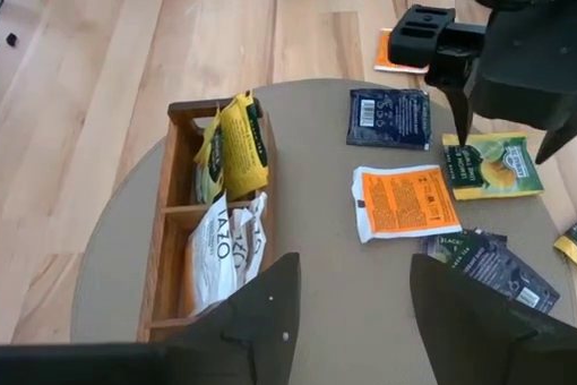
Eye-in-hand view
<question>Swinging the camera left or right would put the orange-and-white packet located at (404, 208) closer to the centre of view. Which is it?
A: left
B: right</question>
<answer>B</answer>
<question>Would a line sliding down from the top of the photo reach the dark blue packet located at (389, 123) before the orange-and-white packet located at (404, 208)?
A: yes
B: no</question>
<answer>A</answer>
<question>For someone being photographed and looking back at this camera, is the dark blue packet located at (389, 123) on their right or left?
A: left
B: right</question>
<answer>A</answer>
